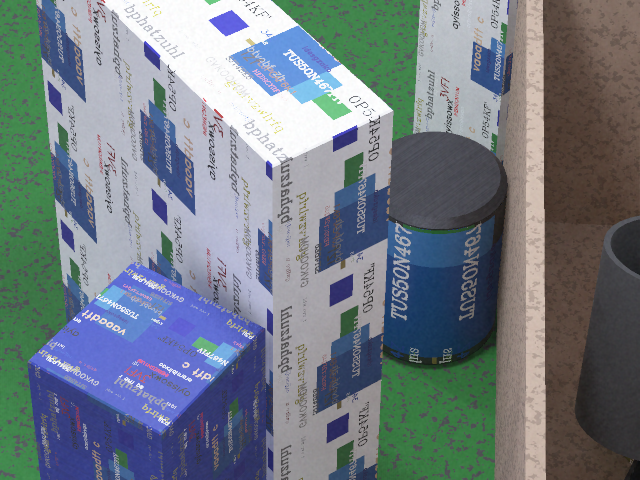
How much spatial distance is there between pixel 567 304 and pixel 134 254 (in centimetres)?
28.7

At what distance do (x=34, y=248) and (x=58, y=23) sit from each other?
271 millimetres

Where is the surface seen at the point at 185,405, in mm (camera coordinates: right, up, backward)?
(-57, -70, -971)

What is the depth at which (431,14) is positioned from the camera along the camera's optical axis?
1.309m

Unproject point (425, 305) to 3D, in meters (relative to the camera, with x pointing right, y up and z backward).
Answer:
(0.055, -0.034, -1.210)

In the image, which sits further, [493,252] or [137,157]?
[493,252]

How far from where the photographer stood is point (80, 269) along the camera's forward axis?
3.849 feet

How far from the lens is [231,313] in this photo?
1010mm

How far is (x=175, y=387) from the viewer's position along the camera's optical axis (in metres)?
0.978

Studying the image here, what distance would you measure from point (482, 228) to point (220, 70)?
0.818ft

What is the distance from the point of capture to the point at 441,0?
129.6 centimetres

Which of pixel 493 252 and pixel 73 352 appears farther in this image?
pixel 493 252

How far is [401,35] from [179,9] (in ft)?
1.499

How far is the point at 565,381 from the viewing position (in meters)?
1.236

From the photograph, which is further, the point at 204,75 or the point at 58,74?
the point at 58,74

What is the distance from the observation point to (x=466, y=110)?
1.333 metres

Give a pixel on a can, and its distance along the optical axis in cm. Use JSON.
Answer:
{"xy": [442, 247], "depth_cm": 117.9}

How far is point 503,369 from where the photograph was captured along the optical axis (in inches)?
45.52
